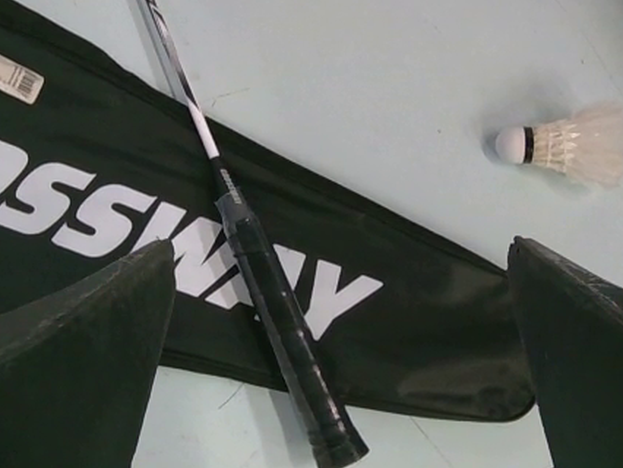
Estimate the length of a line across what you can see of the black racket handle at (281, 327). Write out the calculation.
Physical size ~ 17.2 cm
Endpoints: (221, 198), (346, 465)
Apparent size = sqrt((346 - 221)**2 + (465 - 198)**2) = 295 px
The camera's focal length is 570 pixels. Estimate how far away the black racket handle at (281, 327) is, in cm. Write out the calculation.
Distance from the camera = focal length * physical size / apparent size = 570 * 17.2 / 295 = 33.2 cm
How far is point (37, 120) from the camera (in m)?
0.37
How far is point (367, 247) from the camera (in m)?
0.38
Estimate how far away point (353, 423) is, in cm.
35.1
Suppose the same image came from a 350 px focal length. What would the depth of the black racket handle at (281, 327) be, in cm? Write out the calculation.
Distance from the camera = focal length * physical size / apparent size = 350 * 17.2 / 295 = 20.4 cm
